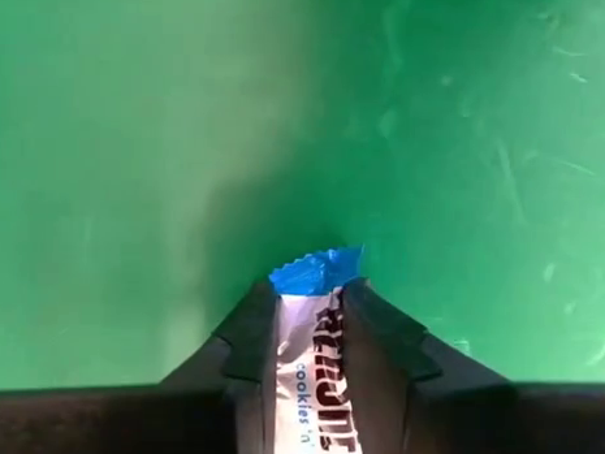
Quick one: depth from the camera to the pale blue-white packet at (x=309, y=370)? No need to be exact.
4 inches

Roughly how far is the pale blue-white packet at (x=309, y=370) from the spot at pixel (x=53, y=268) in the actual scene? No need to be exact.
3 inches

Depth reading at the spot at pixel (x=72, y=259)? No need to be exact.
4 inches

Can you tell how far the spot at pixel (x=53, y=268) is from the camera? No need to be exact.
4 inches

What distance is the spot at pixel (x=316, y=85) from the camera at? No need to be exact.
4 inches

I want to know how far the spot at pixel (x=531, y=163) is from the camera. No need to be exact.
4 inches

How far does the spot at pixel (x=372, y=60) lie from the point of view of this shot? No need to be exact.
4 inches

